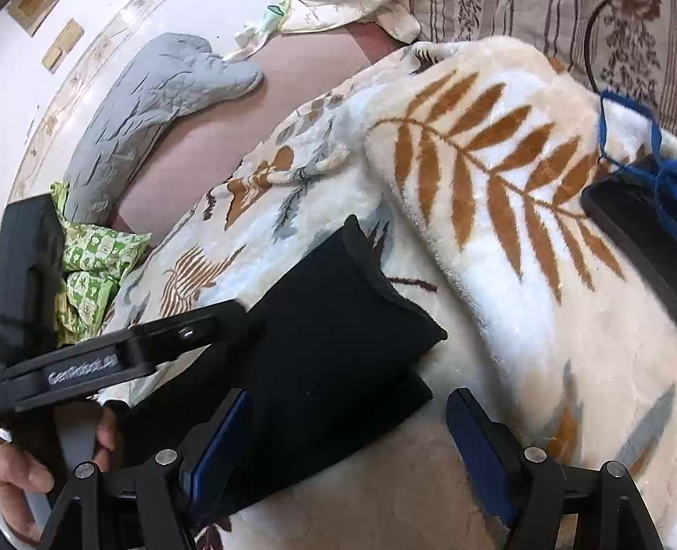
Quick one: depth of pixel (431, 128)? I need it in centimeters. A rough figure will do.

15 centimeters

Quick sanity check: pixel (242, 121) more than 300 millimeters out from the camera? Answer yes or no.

yes

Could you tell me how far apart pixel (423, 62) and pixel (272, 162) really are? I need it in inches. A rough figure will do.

10 inches

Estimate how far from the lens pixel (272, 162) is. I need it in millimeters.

401 millimeters

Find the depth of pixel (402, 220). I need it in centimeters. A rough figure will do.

19 centimeters

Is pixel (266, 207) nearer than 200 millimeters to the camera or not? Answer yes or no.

no

